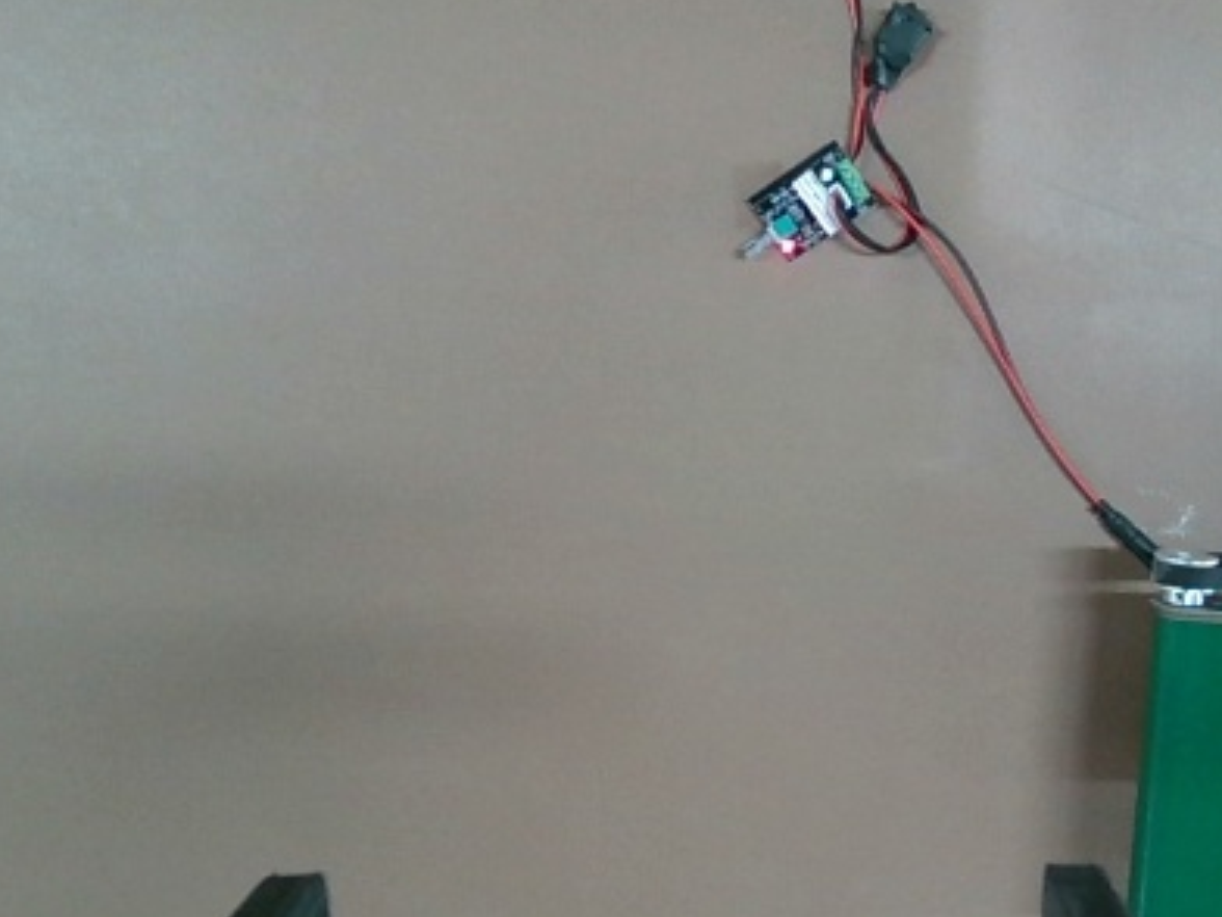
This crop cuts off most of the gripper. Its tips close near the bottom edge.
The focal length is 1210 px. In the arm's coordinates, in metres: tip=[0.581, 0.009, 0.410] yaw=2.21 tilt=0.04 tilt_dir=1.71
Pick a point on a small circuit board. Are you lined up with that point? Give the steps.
Small circuit board: at (805, 207)
Spot straight below the gripper: (716, 476)
Error right in the picture ≈ 0.044 m
Error up in the picture ≈ 0.126 m
Picture right, in the arm's axes = (cos(yaw), sin(yaw)) = (cos(2.21), sin(2.21)) = (-0.597, 0.803)
Picture up, in the arm's axes = (-sin(yaw), cos(yaw)) = (-0.803, -0.597)
Move = error right · picture right + error up · picture up = 0.044 · (-0.597, 0.803) + 0.126 · (-0.803, -0.597) = (-0.127, -0.040) m
Target = tip + move = (0.581, 0.009) + (-0.127, -0.040) = (0.454, -0.031) m
Distance to move = √((-0.127)² + (-0.040)²) = 0.133 m
Lined up (within 0.02 m)? 0.133 ≥ 0.02, so no
